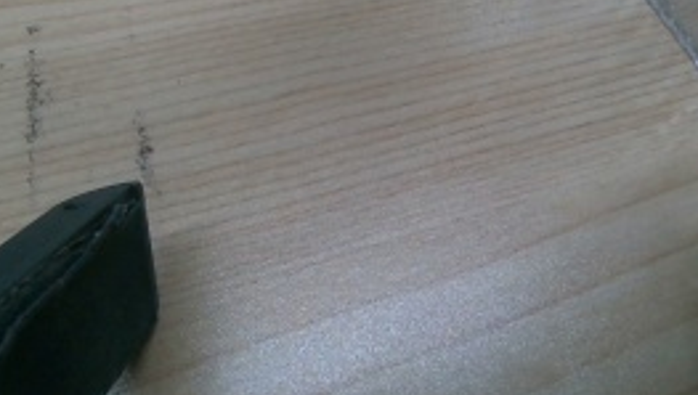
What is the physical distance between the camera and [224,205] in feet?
0.373

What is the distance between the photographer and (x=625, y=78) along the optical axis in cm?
12.5

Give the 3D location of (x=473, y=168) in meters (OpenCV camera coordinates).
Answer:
(0.026, -0.006, 0.117)

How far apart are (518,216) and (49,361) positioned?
0.083 metres

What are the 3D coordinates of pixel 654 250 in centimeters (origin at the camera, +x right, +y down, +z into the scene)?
(6.0, 1.0, 11.0)

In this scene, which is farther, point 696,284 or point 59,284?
point 696,284

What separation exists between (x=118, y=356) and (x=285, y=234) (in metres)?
0.040

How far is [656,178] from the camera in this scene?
0.116 meters

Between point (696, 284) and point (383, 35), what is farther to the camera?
point (383, 35)

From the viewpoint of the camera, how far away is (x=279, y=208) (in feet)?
0.373

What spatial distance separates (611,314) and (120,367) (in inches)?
3.28

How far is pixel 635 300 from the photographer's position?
10.6cm

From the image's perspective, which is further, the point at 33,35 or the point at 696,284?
the point at 33,35

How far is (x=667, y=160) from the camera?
117 millimetres

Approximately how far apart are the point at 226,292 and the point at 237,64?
5.0cm

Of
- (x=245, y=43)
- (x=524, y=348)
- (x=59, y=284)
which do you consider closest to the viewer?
(x=59, y=284)

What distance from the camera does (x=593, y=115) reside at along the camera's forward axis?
0.122 m

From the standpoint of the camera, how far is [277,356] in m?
0.103

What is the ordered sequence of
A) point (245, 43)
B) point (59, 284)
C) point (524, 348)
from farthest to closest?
point (245, 43) → point (524, 348) → point (59, 284)

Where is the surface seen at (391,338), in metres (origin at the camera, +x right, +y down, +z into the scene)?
(0.008, 0.025, 0.104)

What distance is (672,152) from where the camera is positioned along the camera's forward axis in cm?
11.8

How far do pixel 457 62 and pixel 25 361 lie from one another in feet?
0.325
